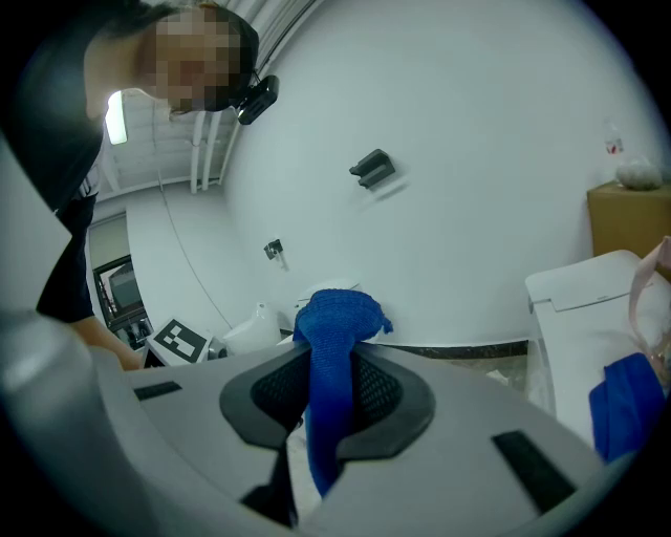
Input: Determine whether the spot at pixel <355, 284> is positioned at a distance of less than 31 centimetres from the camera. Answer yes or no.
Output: no
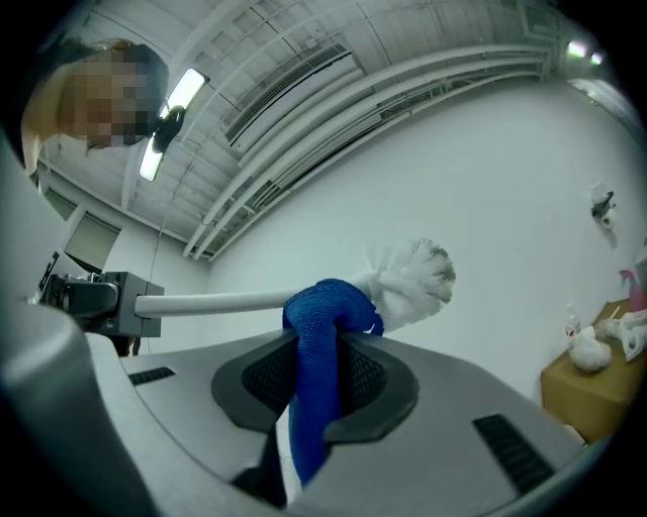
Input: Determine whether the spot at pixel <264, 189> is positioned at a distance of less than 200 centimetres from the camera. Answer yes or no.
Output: yes
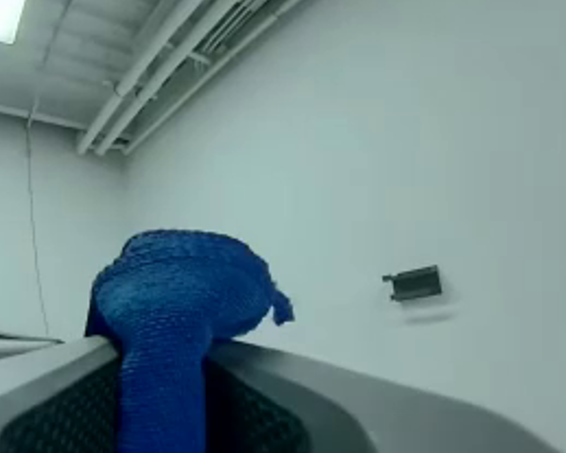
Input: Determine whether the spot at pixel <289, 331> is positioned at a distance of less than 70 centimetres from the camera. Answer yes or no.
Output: no
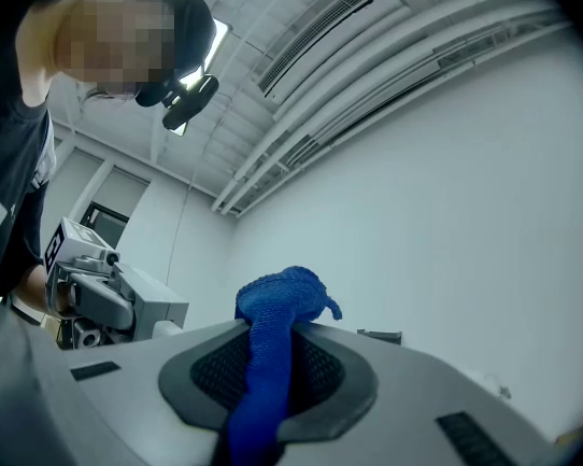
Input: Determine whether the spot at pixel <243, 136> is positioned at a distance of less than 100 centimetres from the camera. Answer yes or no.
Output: no
